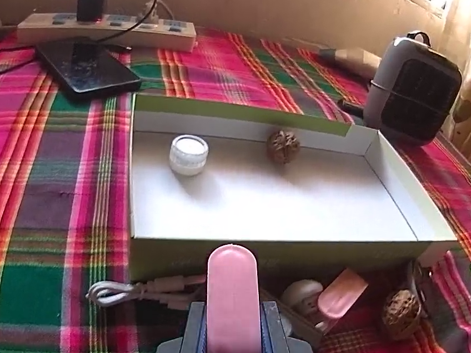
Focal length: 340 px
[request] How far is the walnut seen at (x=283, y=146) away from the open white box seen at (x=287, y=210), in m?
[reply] Roughly 0.056 m.
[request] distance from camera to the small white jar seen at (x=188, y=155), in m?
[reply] Roughly 0.234 m.
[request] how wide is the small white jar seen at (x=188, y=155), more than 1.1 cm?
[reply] Yes.
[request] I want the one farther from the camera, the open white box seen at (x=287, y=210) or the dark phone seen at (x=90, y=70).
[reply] The dark phone.
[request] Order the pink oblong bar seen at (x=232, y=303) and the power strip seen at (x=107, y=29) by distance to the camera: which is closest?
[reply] The pink oblong bar.
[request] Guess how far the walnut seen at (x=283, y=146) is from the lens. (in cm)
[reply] Roughly 27.0 cm.
